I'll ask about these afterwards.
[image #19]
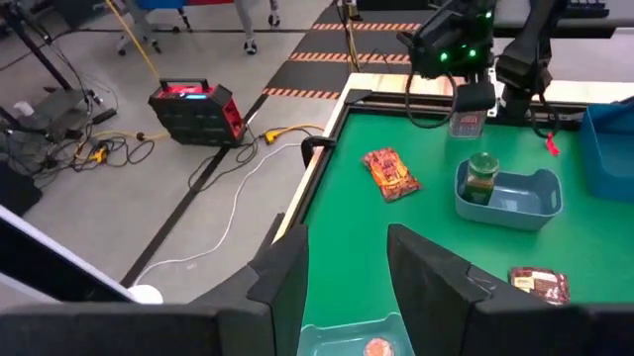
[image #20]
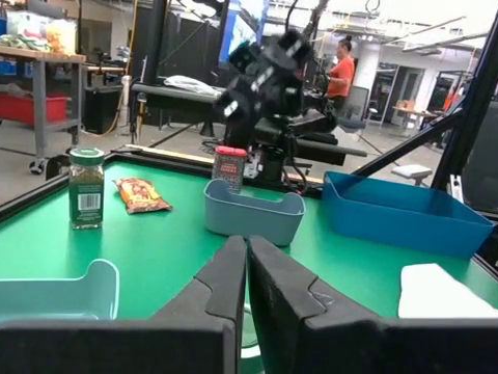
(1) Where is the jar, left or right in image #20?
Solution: left
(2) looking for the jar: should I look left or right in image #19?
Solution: right
